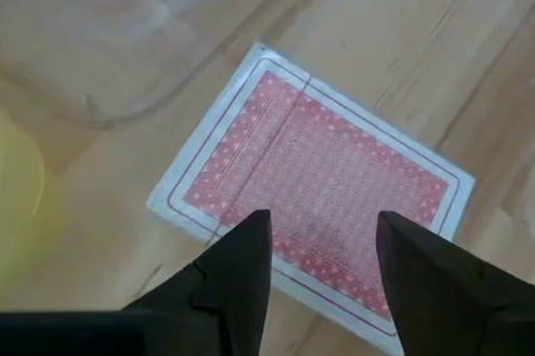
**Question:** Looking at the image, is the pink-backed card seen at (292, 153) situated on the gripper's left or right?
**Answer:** Left

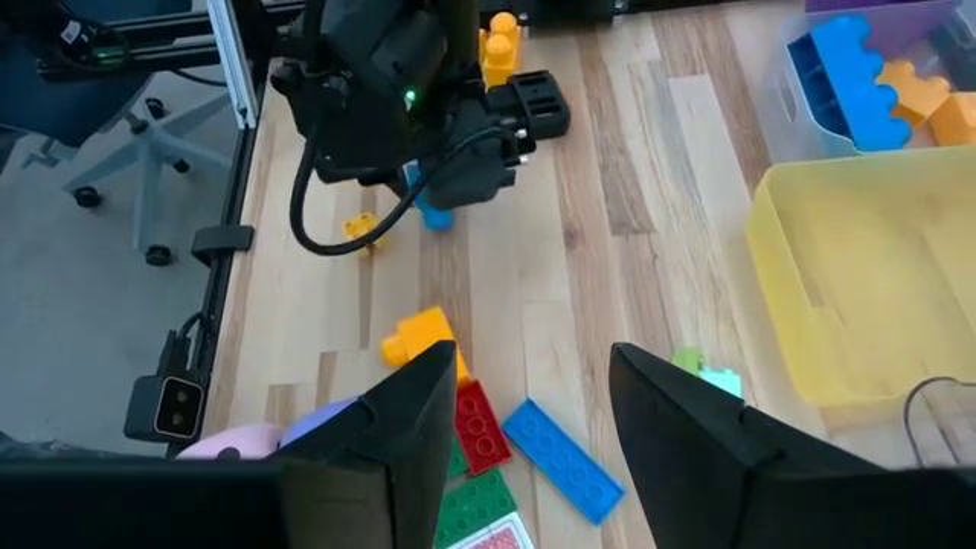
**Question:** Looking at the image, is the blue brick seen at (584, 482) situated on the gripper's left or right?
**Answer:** Right

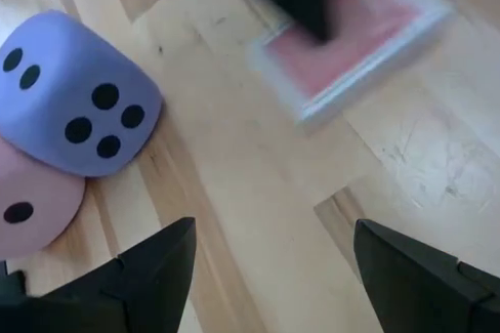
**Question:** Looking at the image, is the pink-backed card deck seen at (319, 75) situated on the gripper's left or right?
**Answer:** Right

